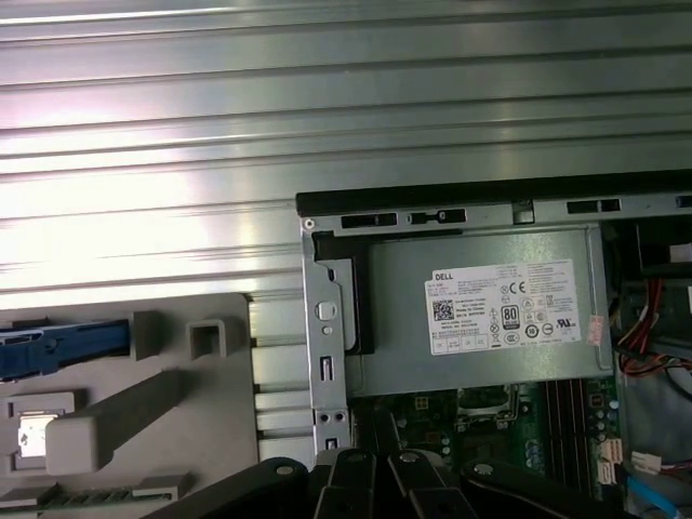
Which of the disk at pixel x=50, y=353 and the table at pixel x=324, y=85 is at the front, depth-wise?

disk

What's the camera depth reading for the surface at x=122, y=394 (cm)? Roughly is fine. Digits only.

28

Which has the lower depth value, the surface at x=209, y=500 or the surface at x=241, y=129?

surface at x=209, y=500

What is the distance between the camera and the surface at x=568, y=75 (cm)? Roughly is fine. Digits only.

39

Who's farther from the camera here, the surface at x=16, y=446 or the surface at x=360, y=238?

surface at x=16, y=446

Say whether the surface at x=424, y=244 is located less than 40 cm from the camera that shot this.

yep

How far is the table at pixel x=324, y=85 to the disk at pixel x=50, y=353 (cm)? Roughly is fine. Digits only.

29

